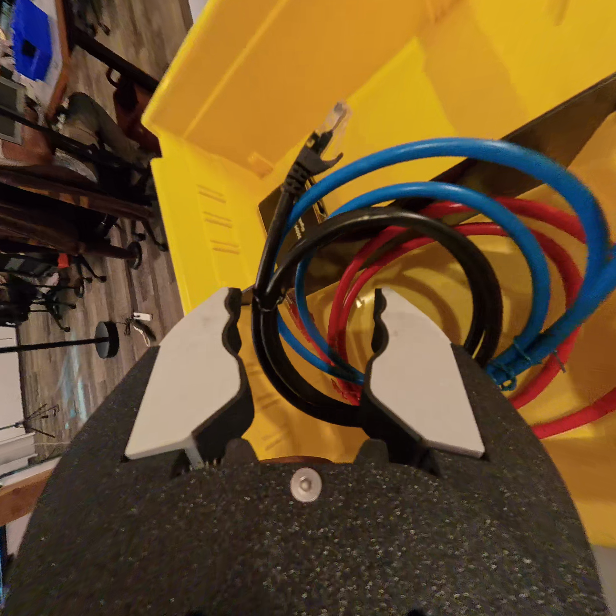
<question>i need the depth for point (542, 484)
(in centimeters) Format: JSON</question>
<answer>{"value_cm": 5.3}</answer>
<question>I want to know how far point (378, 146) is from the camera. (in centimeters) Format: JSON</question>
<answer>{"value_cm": 19.0}</answer>
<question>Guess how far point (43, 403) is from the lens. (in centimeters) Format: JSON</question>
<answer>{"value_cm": 411.5}</answer>
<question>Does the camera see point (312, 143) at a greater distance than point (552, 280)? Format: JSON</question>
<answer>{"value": false}</answer>
